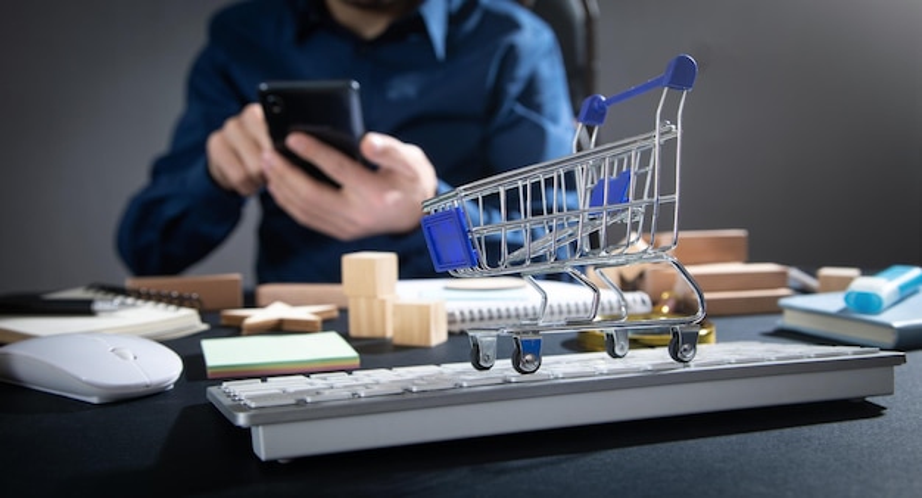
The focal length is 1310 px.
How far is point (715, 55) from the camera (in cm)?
118.3
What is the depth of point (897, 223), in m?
1.208
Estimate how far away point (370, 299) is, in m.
0.750
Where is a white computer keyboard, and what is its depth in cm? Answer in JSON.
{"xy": [538, 395], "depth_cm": 51.9}
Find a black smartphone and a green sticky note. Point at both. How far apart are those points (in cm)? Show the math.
Black smartphone: at (314, 117), depth ≈ 94.1 cm
Green sticky note: at (277, 355), depth ≈ 63.8 cm
Difference in the image plane ≈ 14.8 cm
Depth difference = 94.1 − 63.8 = 30.3 cm
Straight-line distance = √(difference in the image plane² + depth difference²) = √(14.8² + 30.3²) = 33.7 cm
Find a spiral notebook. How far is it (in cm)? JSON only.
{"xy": [516, 301], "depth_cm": 77.4}
